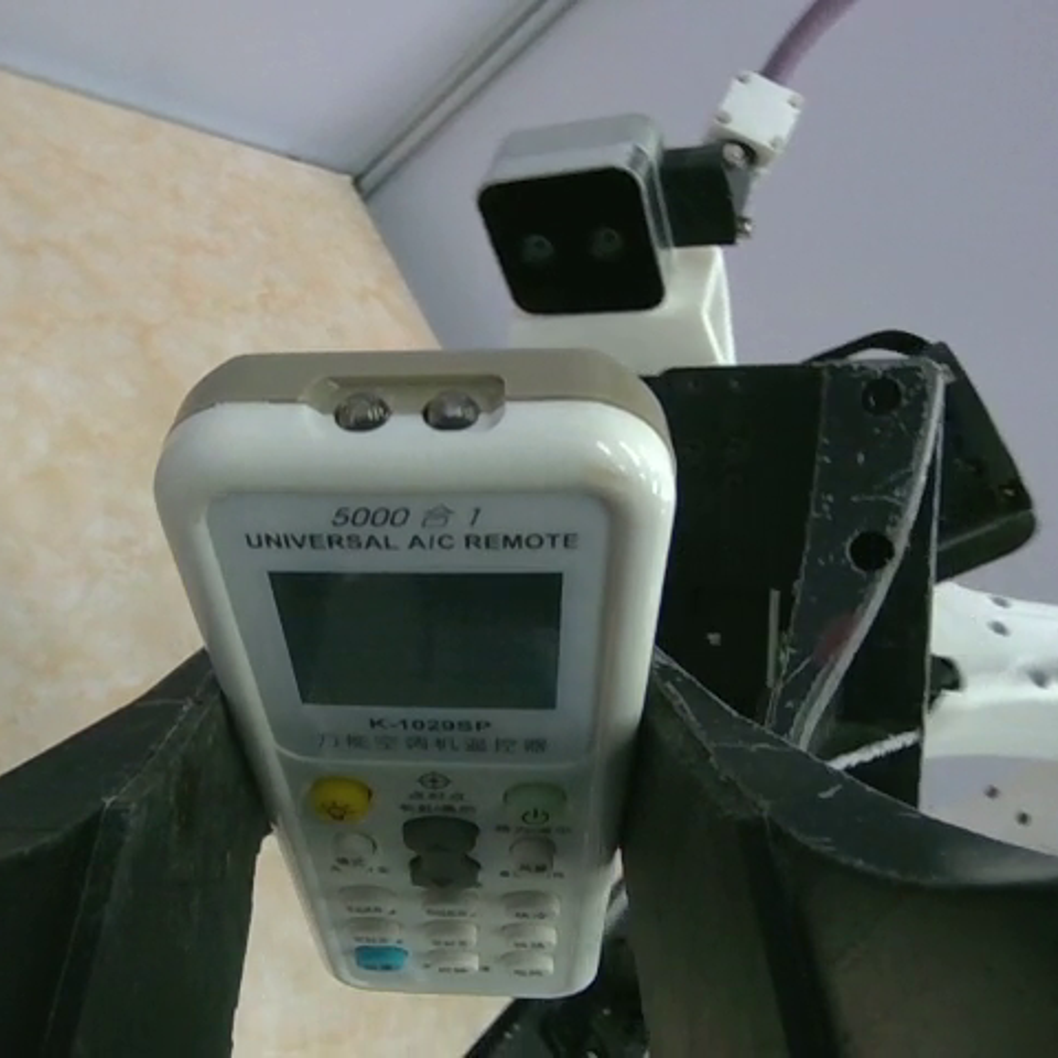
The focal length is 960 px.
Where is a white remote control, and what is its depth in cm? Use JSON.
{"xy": [417, 497], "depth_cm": 8.6}
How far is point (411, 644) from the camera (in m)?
0.100
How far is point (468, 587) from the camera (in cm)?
9.4
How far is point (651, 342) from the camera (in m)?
0.239
